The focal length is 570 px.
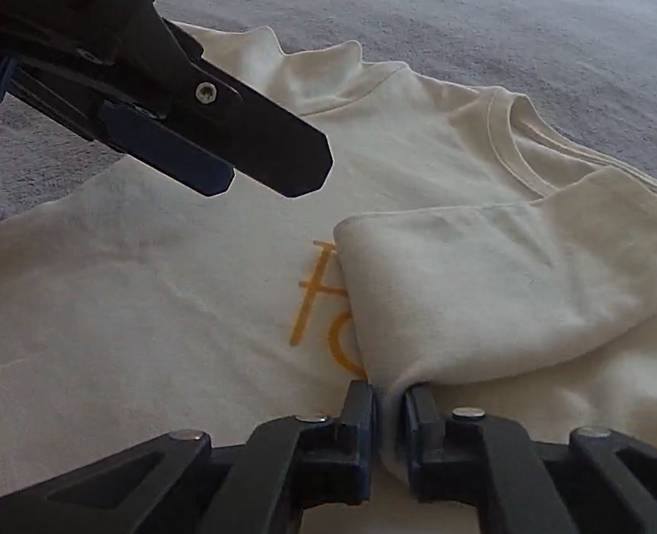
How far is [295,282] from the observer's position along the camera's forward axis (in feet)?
0.759

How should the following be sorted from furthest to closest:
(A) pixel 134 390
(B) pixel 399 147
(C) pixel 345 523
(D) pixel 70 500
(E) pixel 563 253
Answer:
(B) pixel 399 147 > (E) pixel 563 253 > (A) pixel 134 390 > (C) pixel 345 523 > (D) pixel 70 500

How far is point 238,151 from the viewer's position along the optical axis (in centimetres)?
15.6

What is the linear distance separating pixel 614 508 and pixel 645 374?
4.74 inches

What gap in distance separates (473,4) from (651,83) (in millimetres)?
222

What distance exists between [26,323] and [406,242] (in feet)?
0.478

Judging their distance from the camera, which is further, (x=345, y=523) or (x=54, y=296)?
(x=54, y=296)

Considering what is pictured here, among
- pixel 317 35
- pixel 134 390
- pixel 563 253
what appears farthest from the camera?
pixel 317 35

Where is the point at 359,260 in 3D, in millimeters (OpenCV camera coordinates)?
(10, -2, 193)

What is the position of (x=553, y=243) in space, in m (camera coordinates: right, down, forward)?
(0.087, -0.009, 0.210)

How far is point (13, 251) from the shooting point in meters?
0.231

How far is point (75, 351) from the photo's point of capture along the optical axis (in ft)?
0.626

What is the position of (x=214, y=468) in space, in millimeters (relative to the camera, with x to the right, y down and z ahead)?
(-19, 32, 87)

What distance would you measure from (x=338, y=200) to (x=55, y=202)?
0.142 meters

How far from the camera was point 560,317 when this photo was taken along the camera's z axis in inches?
7.00

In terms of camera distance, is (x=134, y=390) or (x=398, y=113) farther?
(x=398, y=113)

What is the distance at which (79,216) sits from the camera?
0.252m

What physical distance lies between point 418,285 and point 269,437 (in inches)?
3.75

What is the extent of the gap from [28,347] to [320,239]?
13.1cm

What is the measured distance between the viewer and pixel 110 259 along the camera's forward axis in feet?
0.769

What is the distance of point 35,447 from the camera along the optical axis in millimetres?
159

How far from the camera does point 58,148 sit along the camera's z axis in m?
0.310

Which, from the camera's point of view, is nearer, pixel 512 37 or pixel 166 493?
pixel 166 493
